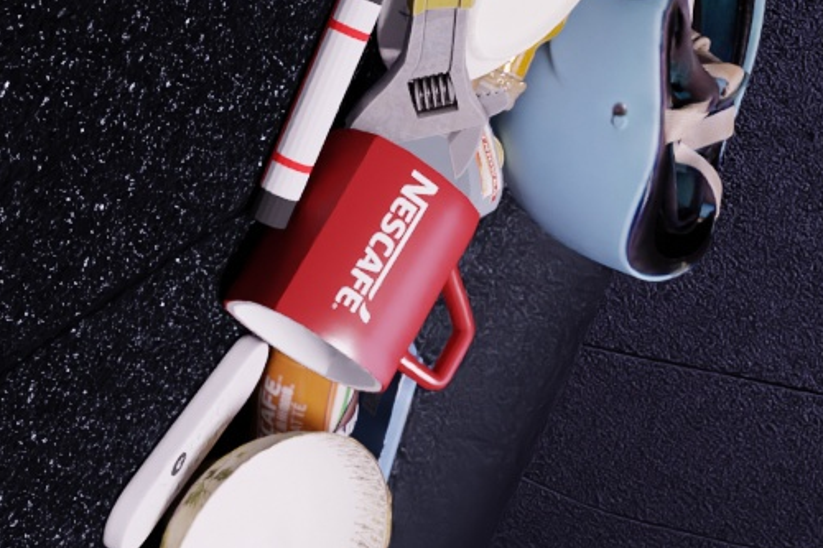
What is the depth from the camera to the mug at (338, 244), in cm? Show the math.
Edges: (431, 166), (308, 369)
True size across the line of sight ≈ 11.4 cm
Size in pixels = √((431 − 308)² + (369 − 166)²) = 237 px
Focal length ≈ 1510 px
Depth = focal length × true size ÷ size in pixels = 1510 × 11.4 ÷ 237 = 72.6 cm
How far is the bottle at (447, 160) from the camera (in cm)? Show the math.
Edges: (403, 142), (487, 215)
True size across the line of sight ≈ 6.7 cm
Size in pixels = √((487 − 403)² + (215 − 142)²) = 111 px
Depth = focal length × true size ÷ size in pixels = 1510 × 6.7 ÷ 111 = 91.1 cm
